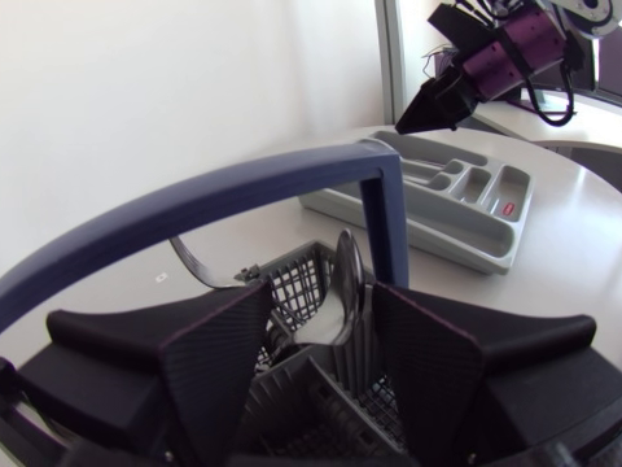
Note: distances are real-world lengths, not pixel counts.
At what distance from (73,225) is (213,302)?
0.628 m

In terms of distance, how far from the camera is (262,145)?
79.5 centimetres

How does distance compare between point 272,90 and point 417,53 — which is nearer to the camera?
point 272,90

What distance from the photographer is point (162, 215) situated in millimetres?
67

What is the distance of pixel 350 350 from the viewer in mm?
162

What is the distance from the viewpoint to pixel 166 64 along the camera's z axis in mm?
518

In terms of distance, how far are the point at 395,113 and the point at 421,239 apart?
62.5 cm

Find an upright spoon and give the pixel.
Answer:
(346, 278)

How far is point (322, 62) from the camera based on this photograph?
2.765ft

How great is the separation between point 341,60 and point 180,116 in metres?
0.615

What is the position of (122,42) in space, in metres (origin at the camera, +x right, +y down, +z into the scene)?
(-0.402, -0.387, 0.422)

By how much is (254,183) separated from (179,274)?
368 mm

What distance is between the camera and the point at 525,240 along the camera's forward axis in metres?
0.330

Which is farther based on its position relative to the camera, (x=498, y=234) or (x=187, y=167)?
(x=187, y=167)

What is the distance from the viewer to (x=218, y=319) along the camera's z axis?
0.211 feet

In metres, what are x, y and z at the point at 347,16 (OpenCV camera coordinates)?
(0.128, -0.779, 0.844)

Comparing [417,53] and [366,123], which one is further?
[417,53]

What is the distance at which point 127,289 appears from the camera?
1.229ft

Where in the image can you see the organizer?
(437,209)
